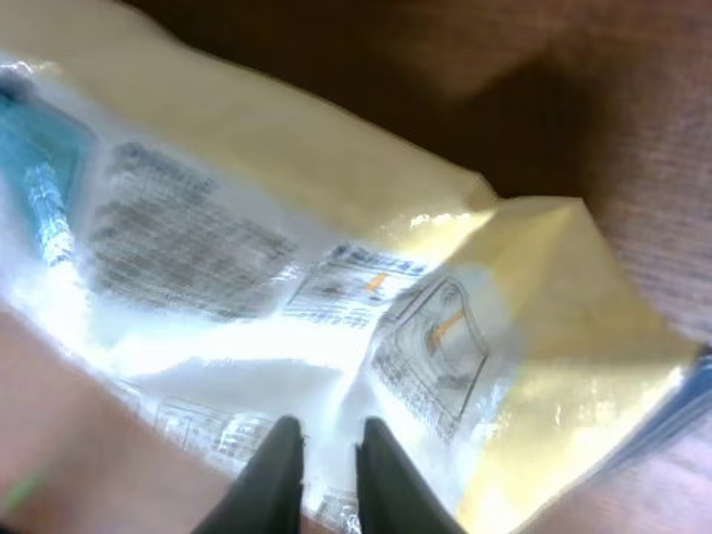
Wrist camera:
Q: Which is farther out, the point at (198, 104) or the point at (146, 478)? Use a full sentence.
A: Of the point at (198, 104) and the point at (146, 478), the more distant from the viewpoint is the point at (146, 478).
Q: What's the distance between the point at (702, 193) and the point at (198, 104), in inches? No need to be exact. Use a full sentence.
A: The vector from the point at (702, 193) to the point at (198, 104) has a length of 4 inches.
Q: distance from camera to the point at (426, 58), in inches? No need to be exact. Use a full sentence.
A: Seen from the camera, the point at (426, 58) lies at a depth of 4 inches.
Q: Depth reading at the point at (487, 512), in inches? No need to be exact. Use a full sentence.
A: The z-distance from the camera to the point at (487, 512) is 4 inches.
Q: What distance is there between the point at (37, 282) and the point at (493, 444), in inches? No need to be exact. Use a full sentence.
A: The distance of the point at (37, 282) from the point at (493, 444) is about 4 inches.
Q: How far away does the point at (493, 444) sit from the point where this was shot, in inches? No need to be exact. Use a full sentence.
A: Along the camera's viewing axis, the point at (493, 444) is 4 inches out.
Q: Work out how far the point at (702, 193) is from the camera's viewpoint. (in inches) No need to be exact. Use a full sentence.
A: The estimated depth of the point at (702, 193) from the camera is 4 inches.
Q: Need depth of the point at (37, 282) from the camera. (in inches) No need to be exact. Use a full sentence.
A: From the look of it, the point at (37, 282) is 4 inches from the camera.
